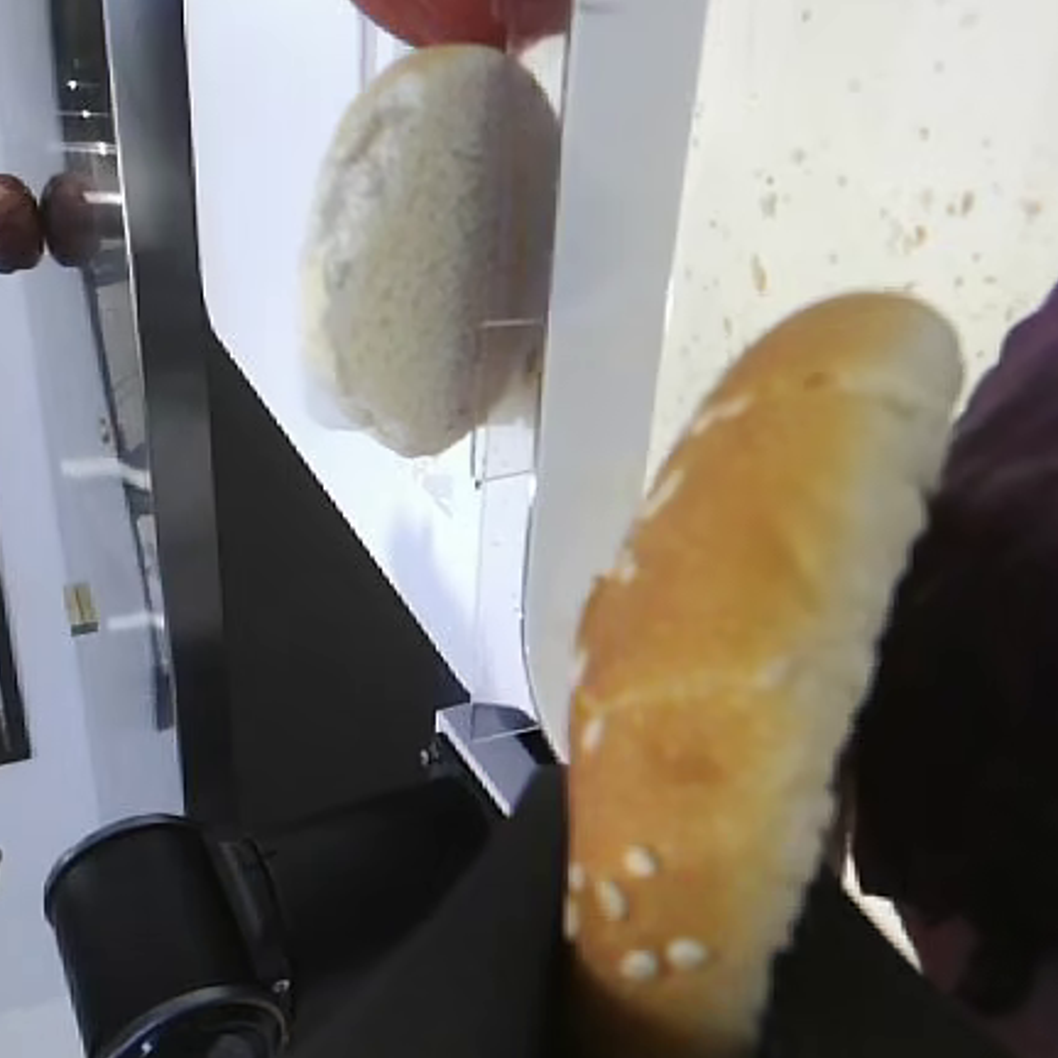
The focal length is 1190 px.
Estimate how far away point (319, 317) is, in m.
0.226
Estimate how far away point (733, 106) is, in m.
0.225
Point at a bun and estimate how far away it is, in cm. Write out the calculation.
Pixel: (434, 219)
Endpoints: (406, 454), (451, 48)
Apparent size = √((451 - 406)² + (454 - 48)²) = 408 px
Actual size ≈ 8.4 cm
Depth = focal length · actual size / apparent size = 1190 · 8.4 / 408 = 24.5 cm
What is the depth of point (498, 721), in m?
0.501
